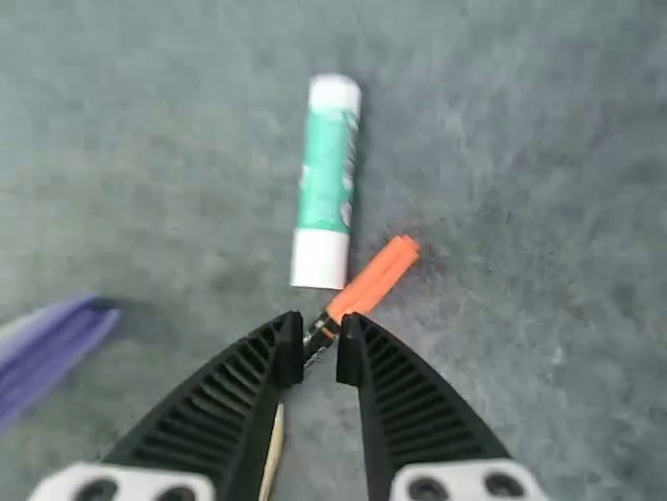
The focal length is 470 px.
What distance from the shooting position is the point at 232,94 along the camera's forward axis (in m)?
0.225

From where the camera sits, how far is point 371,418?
0.311 feet

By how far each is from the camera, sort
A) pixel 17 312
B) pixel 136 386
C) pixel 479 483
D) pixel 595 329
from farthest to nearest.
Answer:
pixel 17 312, pixel 136 386, pixel 595 329, pixel 479 483

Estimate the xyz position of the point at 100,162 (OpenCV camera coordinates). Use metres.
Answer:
(-0.120, -0.044, 0.233)

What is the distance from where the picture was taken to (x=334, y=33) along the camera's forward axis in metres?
0.221

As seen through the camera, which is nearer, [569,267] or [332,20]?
[569,267]

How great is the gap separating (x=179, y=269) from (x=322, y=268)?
73 mm

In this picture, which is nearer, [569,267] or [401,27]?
[569,267]

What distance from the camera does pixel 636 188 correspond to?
177 mm

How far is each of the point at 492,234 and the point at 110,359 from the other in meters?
0.172

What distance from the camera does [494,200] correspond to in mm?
187

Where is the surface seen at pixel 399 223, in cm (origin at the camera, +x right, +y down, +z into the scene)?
(2.3, -1.1, 19.4)

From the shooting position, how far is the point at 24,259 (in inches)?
9.04

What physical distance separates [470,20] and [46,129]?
0.217 metres

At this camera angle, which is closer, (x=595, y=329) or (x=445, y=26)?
(x=595, y=329)

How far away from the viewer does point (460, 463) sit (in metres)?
0.079

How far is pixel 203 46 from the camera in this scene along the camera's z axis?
235 millimetres

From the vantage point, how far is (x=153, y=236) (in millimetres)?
217

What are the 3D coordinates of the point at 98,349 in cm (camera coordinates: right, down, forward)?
(-11.0, 4.4, 21.1)

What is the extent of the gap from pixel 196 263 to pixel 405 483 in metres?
0.158

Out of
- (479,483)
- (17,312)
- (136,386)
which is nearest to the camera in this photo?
(479,483)

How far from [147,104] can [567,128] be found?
19.4cm

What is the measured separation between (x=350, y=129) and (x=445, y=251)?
0.206ft
